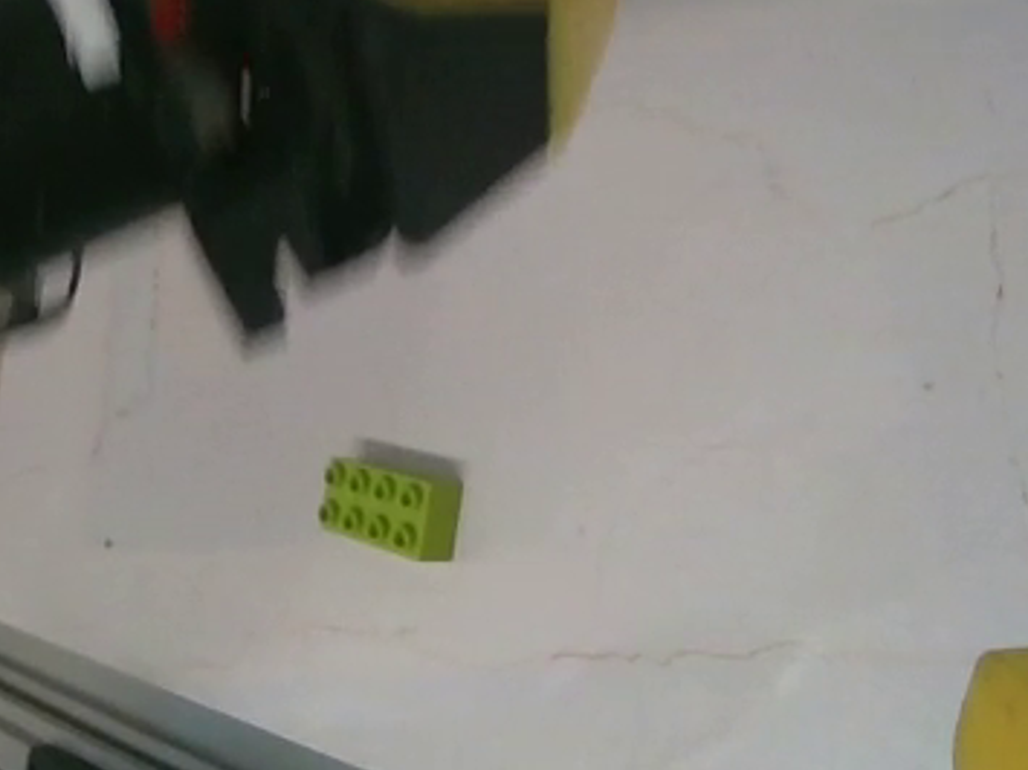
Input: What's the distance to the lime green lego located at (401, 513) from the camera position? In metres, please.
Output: 0.457 metres
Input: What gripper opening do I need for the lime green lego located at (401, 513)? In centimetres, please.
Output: 3.2 centimetres
